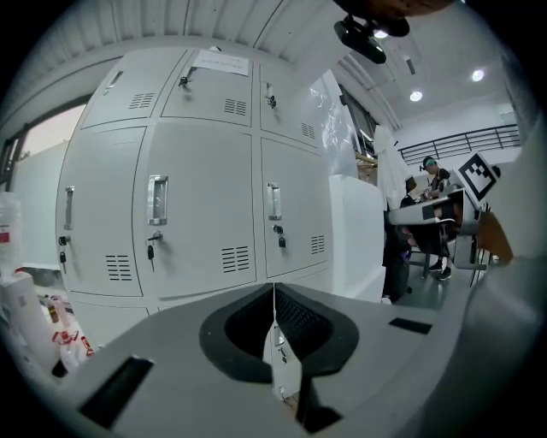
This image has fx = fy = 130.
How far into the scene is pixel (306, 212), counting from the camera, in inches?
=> Looks like 16.7 inches.
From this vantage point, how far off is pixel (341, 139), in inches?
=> 26.5 inches.
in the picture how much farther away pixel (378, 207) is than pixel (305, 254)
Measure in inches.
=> Depth difference is 8.3 inches.
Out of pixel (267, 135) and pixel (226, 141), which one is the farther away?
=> Pixel (267, 135) is the farther one.
